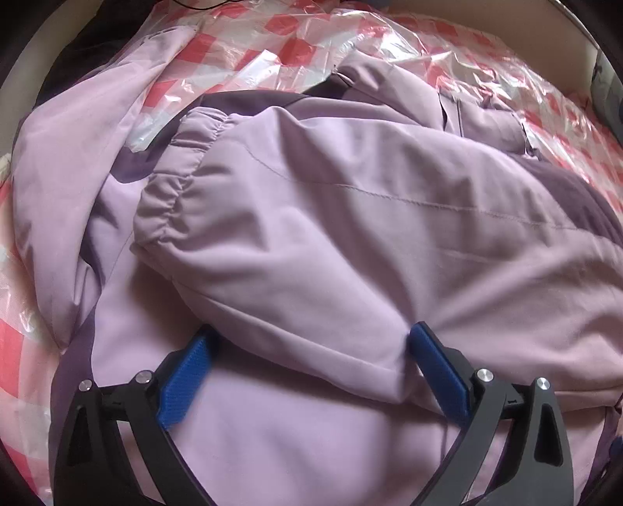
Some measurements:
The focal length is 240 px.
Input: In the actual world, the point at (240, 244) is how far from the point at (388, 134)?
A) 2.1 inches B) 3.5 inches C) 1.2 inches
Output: B
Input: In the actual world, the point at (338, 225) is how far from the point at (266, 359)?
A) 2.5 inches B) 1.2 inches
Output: A
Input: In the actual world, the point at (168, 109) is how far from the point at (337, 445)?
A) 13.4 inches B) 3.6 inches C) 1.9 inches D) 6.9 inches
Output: A
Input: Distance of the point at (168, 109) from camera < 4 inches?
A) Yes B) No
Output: B
